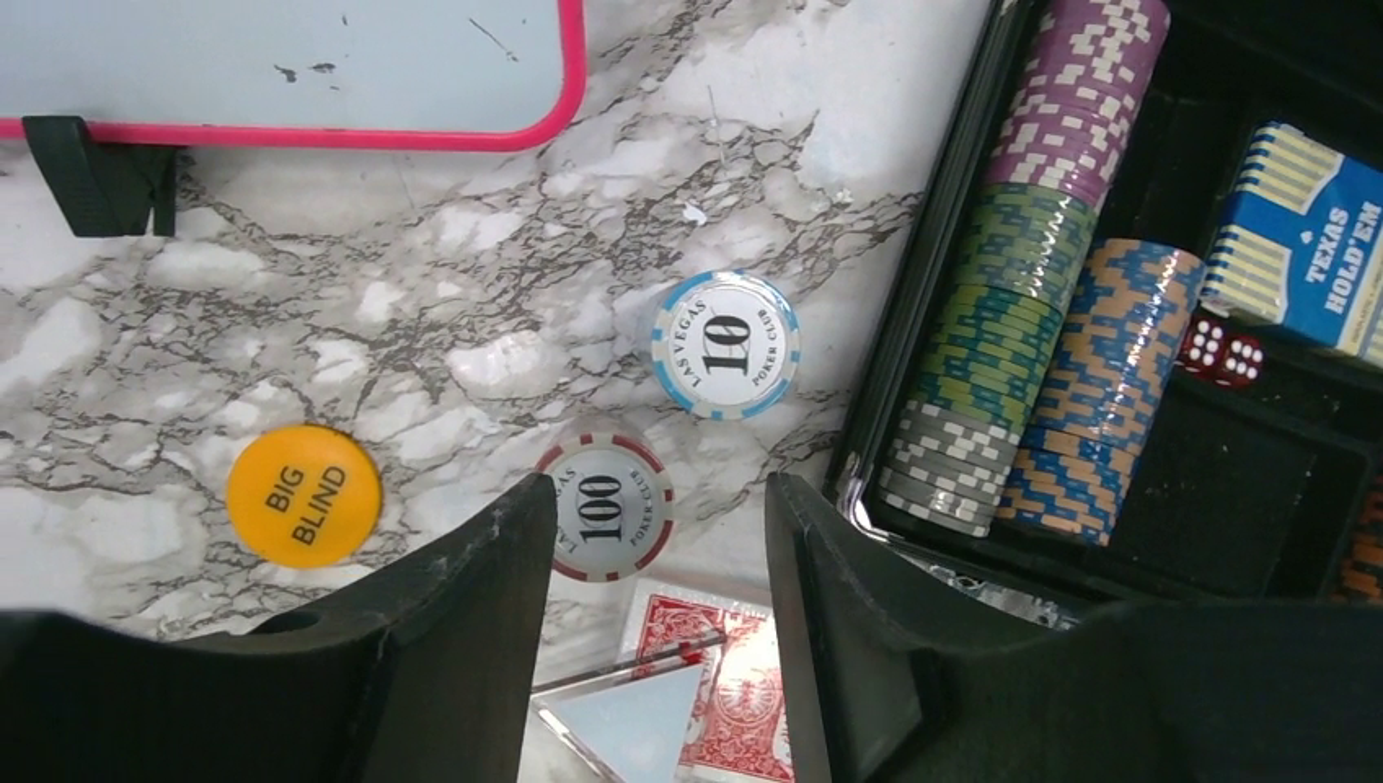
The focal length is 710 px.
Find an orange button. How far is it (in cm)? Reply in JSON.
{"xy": [304, 496], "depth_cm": 23.5}
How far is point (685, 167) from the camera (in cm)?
24.8
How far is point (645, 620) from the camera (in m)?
0.239
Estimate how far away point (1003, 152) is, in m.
0.226
